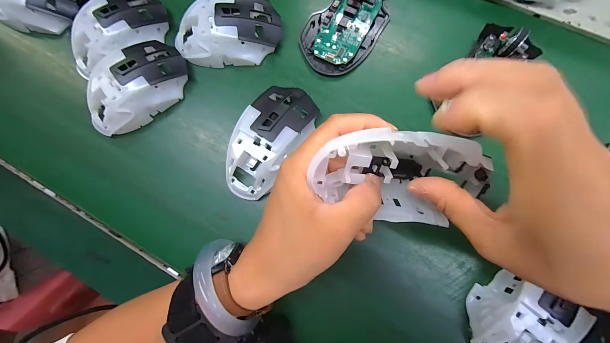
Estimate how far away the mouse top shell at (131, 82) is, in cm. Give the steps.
Endpoints: (88, 80), (187, 80)
True size ≈ 10.1 cm
Size in the image = 187 - 88 = 99 px
Focal length ≈ 260 px
Distance = focal length · true size / size in the image = 260 · 10.1 / 99 = 26.5 cm
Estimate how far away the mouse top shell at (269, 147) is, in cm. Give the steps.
Endpoints: (304, 90), (231, 192)
True size ≈ 11.6 cm
Size in the image = √((304 - 231)² + (192 - 90)²) = 125 px
Distance = focal length · true size / size in the image = 260 · 11.6 / 125 = 24.1 cm
